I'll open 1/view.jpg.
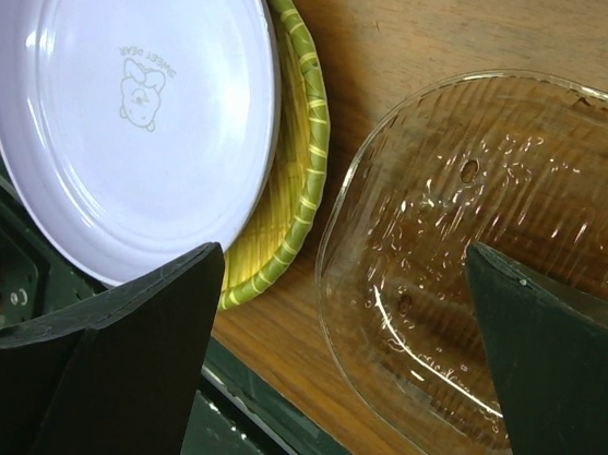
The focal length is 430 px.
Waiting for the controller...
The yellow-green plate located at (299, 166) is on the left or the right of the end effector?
Left
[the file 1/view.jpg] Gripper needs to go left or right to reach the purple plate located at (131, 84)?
Left
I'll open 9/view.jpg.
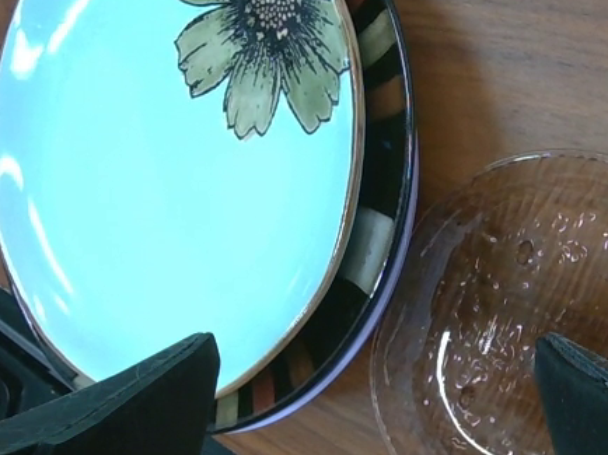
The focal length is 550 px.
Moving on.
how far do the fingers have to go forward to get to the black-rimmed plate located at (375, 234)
4.3 cm
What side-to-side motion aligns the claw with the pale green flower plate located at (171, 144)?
Left: 8.3 cm
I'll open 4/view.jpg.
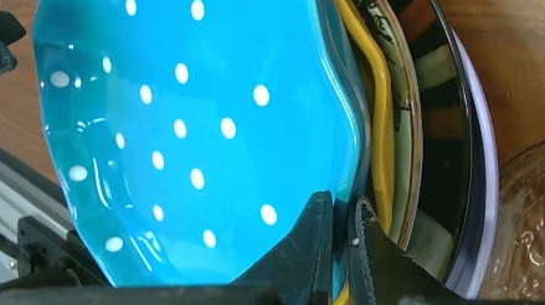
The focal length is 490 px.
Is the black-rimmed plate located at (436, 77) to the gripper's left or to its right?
Right
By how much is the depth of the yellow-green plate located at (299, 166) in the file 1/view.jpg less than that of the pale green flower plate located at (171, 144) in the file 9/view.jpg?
4.0 cm
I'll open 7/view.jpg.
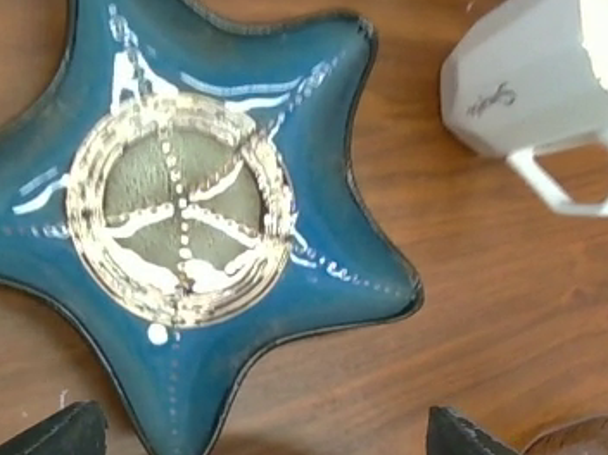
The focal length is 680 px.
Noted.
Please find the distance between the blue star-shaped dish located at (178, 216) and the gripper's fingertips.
17.4 cm
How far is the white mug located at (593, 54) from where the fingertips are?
21.7 cm
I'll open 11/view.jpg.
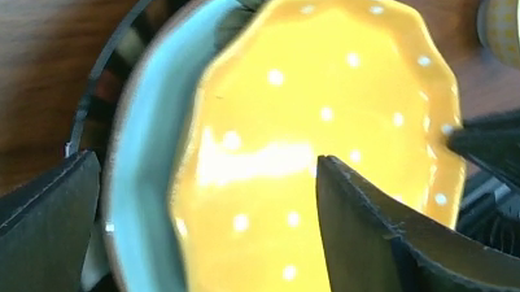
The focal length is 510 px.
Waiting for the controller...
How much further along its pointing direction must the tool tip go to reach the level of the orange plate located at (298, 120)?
7.3 cm
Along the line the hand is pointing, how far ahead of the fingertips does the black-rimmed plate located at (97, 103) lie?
4.4 cm
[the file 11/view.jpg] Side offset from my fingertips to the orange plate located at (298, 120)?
Right: 4.1 cm
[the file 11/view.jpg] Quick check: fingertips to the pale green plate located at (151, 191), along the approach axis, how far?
2.2 cm
